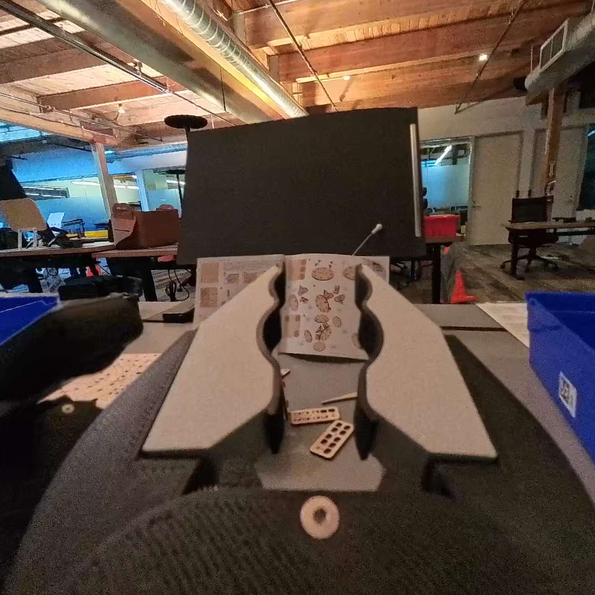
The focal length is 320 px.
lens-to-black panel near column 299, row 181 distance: 59.1 cm
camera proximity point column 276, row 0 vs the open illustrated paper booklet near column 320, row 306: The open illustrated paper booklet near column 320, row 306
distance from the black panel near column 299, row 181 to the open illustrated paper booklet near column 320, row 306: 24.3 cm
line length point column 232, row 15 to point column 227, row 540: 526.5 cm
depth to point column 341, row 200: 56.8 cm
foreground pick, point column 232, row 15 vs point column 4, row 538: Point column 4, row 538
